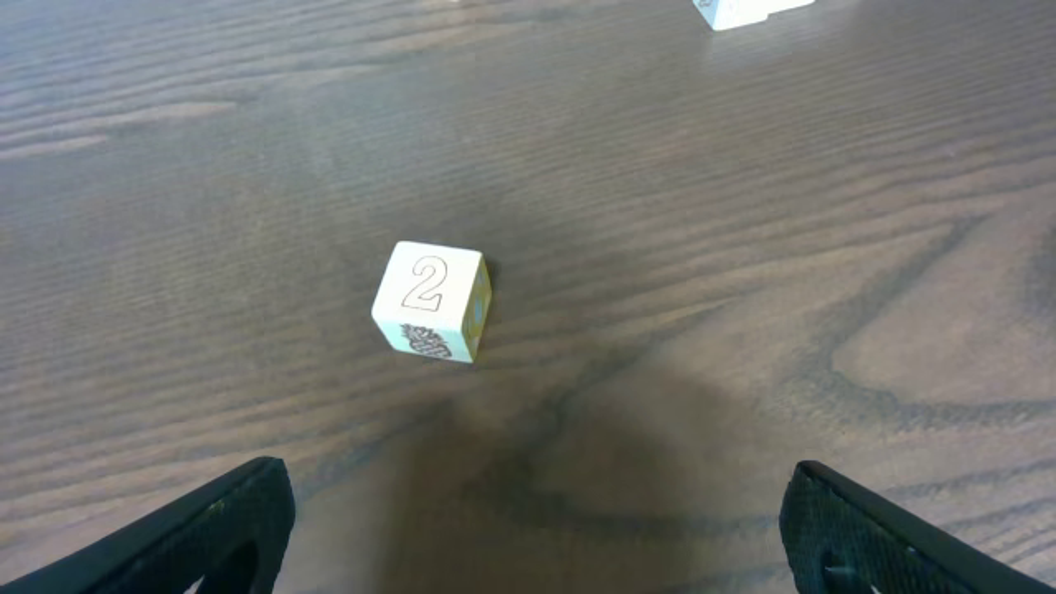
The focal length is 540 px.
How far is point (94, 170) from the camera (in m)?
0.25
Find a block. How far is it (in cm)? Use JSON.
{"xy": [434, 291], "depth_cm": 17.3}
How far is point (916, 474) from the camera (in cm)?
16.8
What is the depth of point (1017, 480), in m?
0.17
